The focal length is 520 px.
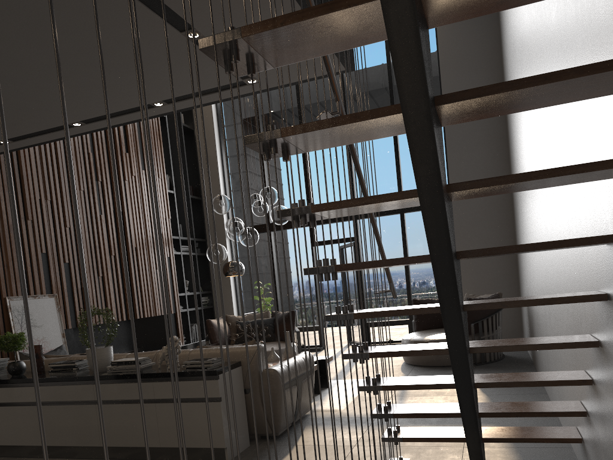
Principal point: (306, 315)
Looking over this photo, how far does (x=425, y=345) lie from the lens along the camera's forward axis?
106 inches

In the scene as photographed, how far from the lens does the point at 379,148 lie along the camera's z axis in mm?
9416

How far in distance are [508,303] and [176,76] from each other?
8.14 feet

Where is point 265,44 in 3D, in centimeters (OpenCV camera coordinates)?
(-12, -79, 153)

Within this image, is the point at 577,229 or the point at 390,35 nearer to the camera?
the point at 390,35

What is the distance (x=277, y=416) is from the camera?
4.26m

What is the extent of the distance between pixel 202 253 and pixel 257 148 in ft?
29.0

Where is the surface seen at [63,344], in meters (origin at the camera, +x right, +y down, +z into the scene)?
(-2.86, 0.35, 6.17)

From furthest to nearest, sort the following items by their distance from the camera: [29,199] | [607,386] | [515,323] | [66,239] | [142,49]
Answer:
[515,323] > [66,239] > [29,199] > [142,49] > [607,386]

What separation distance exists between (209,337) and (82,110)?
15.1 feet

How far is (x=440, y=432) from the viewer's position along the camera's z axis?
340cm

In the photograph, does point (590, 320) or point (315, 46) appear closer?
point (315, 46)

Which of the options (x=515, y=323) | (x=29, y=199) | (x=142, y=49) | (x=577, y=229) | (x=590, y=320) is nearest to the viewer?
(x=590, y=320)

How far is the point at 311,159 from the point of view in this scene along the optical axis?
32.3 feet

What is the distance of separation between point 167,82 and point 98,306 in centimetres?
448

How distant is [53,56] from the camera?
288 centimetres

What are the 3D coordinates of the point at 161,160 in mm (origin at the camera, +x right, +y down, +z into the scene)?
(-2446, -2614, 8867)

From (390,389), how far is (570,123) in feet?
5.38

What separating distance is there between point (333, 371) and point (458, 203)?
3.71 m

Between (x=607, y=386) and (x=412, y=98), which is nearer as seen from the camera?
(x=412, y=98)

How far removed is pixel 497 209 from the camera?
28.2 ft

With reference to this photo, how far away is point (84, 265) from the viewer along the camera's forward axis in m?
0.90

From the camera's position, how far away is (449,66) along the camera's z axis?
8.66 m
